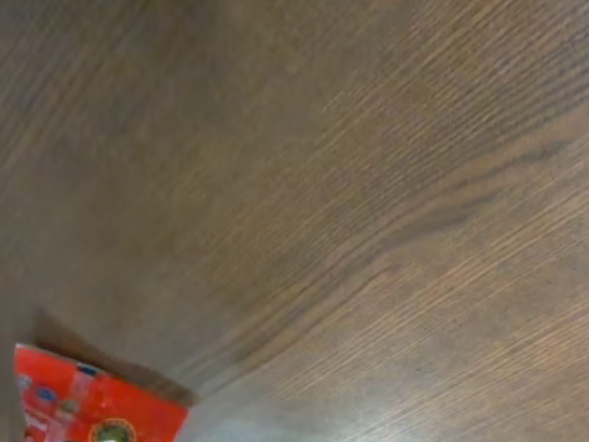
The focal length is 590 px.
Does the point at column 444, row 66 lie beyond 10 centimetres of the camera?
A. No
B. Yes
B
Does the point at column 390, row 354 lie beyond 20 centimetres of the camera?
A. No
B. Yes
B
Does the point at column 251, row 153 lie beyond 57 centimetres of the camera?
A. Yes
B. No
B
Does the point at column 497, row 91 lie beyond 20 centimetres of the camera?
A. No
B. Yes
B
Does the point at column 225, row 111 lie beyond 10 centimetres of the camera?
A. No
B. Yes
B
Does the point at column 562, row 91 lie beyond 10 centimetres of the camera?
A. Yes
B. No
A
